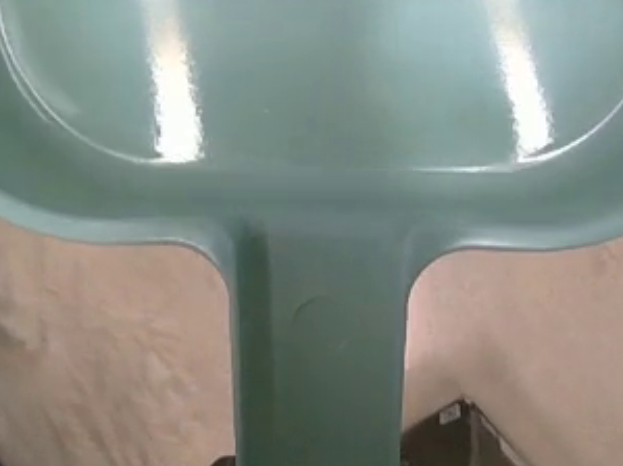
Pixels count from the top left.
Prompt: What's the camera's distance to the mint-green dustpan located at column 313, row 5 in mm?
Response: 135

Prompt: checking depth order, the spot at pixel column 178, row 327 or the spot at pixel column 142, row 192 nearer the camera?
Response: spot at pixel column 142, row 192

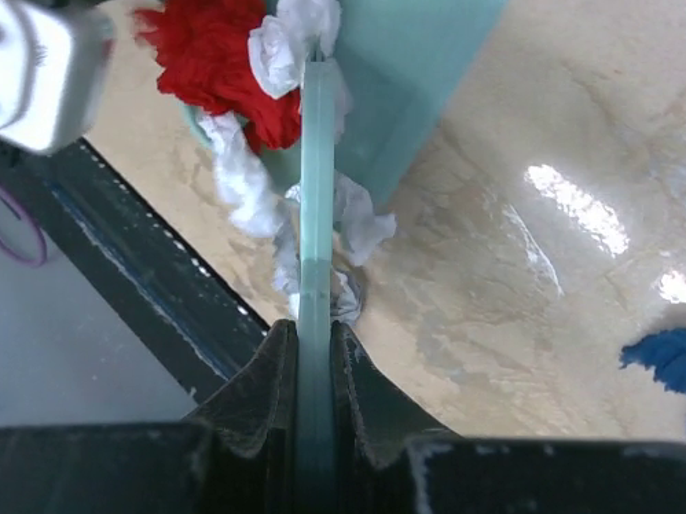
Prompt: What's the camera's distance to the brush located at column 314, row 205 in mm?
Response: 156

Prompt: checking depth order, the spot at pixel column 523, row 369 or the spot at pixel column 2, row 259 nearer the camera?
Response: spot at pixel column 523, row 369

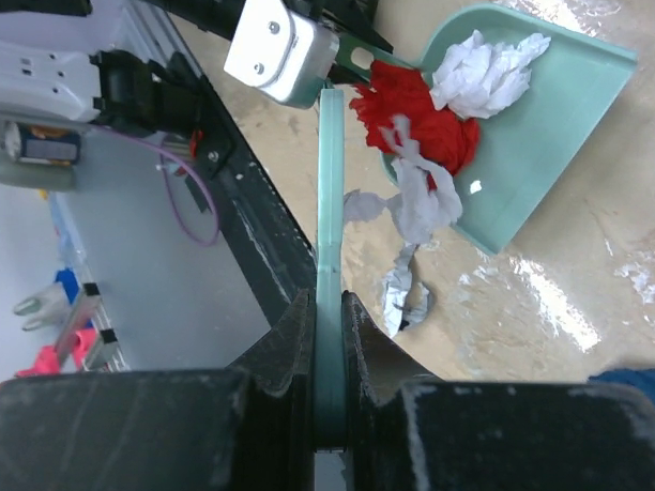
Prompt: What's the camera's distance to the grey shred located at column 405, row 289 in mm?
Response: 392

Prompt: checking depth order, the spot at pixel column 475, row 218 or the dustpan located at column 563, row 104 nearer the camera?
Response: dustpan located at column 563, row 104

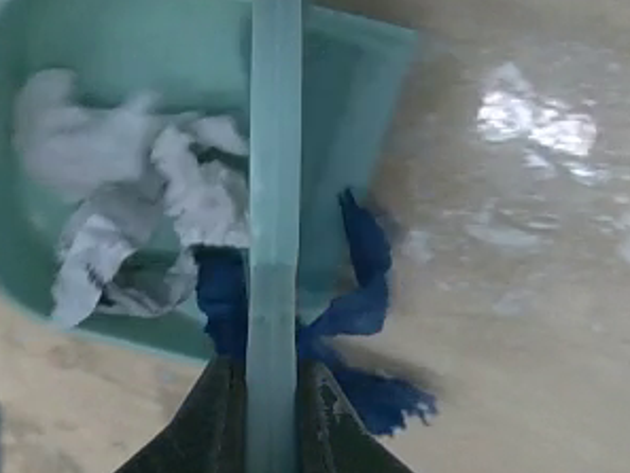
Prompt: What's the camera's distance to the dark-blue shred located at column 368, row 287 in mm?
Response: 280

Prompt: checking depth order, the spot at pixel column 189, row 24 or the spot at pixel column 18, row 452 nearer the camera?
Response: spot at pixel column 189, row 24

